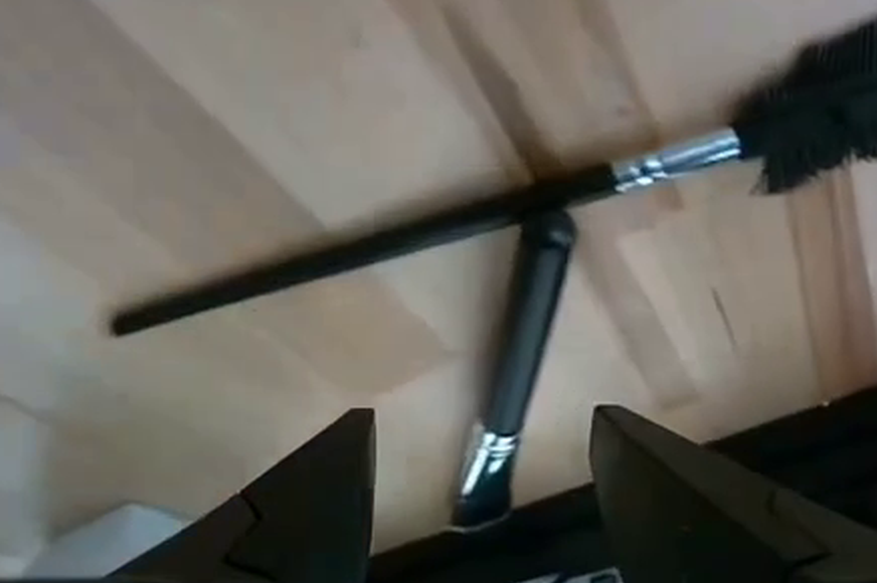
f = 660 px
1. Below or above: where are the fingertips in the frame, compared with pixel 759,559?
above
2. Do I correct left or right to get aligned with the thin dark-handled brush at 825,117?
right
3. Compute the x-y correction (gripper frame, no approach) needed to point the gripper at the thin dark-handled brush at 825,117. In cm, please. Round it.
right: 5 centimetres, up: 5 centimetres
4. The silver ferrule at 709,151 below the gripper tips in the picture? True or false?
false
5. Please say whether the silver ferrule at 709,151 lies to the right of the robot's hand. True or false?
true
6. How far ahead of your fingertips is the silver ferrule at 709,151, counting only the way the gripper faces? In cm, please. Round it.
about 2 centimetres
